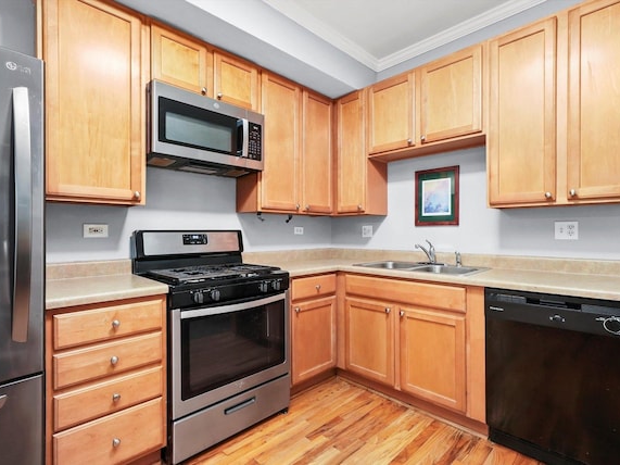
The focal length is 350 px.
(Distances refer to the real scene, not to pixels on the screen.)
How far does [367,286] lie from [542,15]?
2107mm

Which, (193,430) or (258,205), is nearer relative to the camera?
(193,430)

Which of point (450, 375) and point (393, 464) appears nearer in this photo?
point (393, 464)

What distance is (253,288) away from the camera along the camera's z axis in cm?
200

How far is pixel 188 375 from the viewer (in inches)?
68.9

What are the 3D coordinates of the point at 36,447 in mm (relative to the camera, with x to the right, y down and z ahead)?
(-999, 784, 1276)

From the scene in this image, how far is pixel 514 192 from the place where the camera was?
2068 millimetres

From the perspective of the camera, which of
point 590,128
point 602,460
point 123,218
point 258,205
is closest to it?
point 602,460

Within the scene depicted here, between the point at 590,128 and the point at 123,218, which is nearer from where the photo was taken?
the point at 590,128

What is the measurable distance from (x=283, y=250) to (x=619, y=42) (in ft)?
8.07

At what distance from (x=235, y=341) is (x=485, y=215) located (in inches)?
75.7

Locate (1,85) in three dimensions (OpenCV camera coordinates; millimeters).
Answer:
(-1031, -492, 1170)

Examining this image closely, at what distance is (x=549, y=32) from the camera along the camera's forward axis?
1.92 metres

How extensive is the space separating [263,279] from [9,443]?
4.02 feet

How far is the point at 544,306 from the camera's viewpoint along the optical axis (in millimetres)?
1663

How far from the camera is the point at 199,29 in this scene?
80.3 inches

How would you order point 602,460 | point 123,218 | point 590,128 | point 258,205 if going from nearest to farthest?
1. point 602,460
2. point 590,128
3. point 123,218
4. point 258,205

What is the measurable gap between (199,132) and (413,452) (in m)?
2.17

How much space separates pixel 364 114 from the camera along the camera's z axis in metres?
2.84

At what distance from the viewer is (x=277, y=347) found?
2.17 m

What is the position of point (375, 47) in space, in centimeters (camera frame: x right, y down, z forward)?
(54, -152, 284)

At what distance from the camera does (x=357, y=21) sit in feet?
8.18

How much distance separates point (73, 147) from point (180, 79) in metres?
0.71
